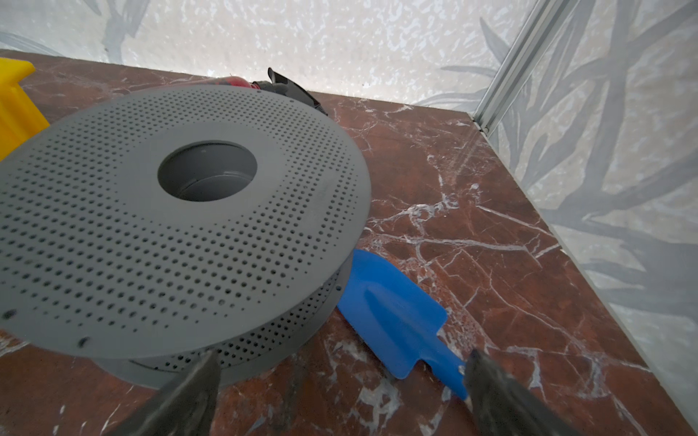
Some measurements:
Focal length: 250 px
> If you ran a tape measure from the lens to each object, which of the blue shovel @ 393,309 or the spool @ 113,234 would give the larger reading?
the blue shovel
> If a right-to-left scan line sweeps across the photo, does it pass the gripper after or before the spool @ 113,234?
before
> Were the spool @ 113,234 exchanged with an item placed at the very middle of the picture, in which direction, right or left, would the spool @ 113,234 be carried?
right
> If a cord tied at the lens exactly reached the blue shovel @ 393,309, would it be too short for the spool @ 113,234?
no
